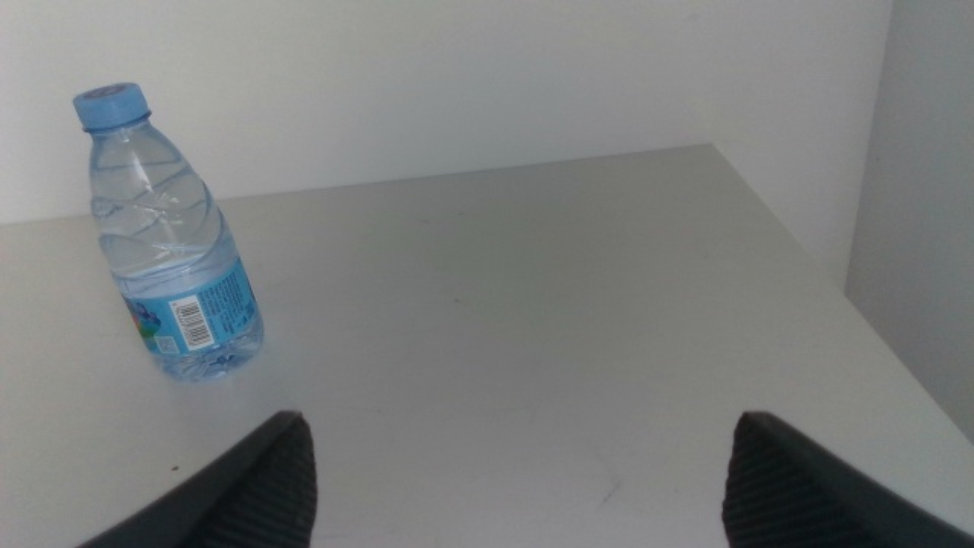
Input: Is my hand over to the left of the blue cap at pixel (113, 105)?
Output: No.
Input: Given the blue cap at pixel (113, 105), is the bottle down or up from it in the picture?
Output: down
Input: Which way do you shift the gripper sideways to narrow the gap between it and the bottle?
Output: left
